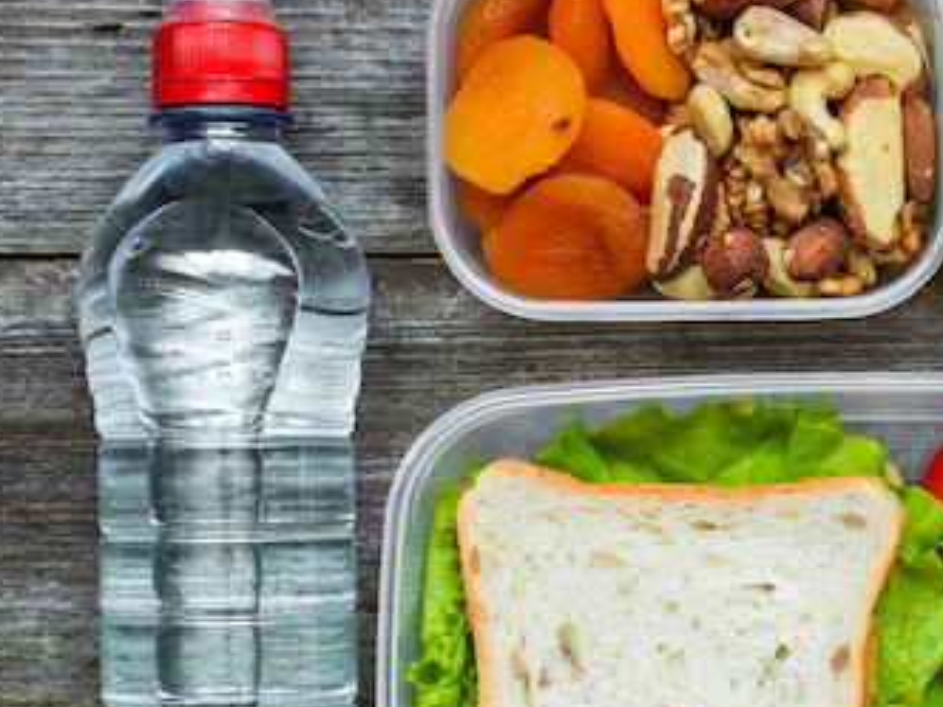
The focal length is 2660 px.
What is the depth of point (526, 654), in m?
0.566
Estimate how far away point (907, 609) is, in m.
0.572
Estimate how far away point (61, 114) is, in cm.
58.1
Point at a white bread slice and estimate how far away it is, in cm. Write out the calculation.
Position in the image: (671, 677)
Endpoints: (478, 699), (870, 648)
Span in pixels = sqrt((870 - 478)^2 + (699 - 648)^2) = 395 px
Physical span ≈ 8.4 cm
Distance from the camera = focal length * physical span / span in pixels = 2660 * 8.4 / 395 = 56.6 cm
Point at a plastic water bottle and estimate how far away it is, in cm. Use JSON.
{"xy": [225, 563], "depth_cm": 57.3}
